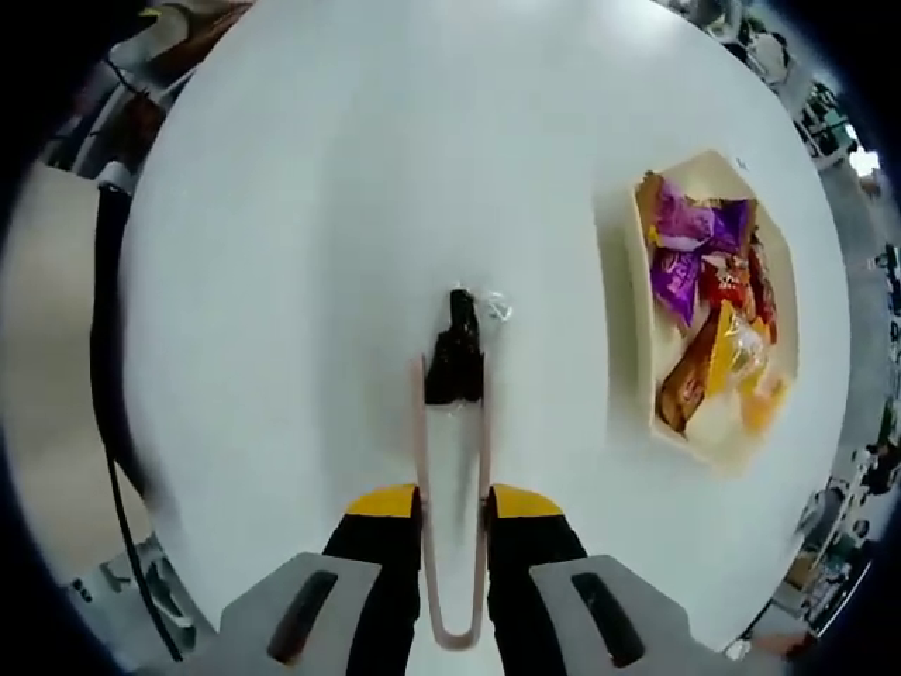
Planning a pinch grasp on the dark snack at (455,376): how wide is it, in inches?
0.8 inches
How long would a straight line from the dark snack at (455,376) to the purple packet at (677,268) be, in inches?
4.9 inches
What's the distance from my viewpoint to the purple packet at (677,268), in inches?
4.6 inches
